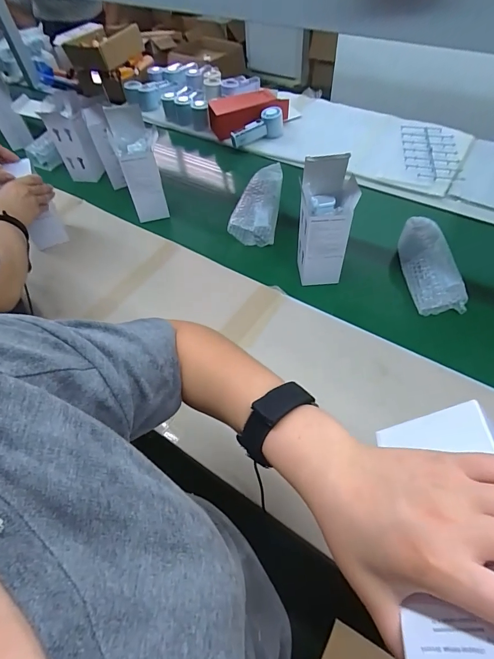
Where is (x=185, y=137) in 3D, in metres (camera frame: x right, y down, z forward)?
(-0.183, -0.574, 1.065)

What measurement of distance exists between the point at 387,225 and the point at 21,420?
3.092 ft

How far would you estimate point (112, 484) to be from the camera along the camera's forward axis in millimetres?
179

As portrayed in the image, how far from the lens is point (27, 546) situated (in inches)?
5.87

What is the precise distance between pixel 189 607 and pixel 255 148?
3.451 ft

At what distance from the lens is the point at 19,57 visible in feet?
4.551

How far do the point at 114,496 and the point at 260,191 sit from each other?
2.444 feet

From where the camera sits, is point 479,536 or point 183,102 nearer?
point 479,536

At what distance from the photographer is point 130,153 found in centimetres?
74.1

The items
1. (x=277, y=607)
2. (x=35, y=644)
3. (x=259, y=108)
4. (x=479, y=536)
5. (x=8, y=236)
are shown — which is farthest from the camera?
(x=259, y=108)

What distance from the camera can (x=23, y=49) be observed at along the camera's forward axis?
1.401m

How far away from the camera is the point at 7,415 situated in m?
0.162

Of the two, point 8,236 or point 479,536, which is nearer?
point 479,536

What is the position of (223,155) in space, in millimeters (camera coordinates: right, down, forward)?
(-73, -541, 1107)

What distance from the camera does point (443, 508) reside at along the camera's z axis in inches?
6.49

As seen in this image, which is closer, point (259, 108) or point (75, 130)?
point (75, 130)

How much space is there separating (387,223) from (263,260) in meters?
0.363

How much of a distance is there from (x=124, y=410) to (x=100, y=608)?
11.1 cm

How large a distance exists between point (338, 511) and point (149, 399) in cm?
14.9

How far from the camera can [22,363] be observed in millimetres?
187

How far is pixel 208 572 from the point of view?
18.8 centimetres

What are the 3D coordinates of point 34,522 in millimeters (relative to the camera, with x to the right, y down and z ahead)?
(-92, 84, 155)

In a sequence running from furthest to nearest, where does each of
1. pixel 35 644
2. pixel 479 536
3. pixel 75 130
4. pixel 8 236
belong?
pixel 75 130, pixel 8 236, pixel 479 536, pixel 35 644
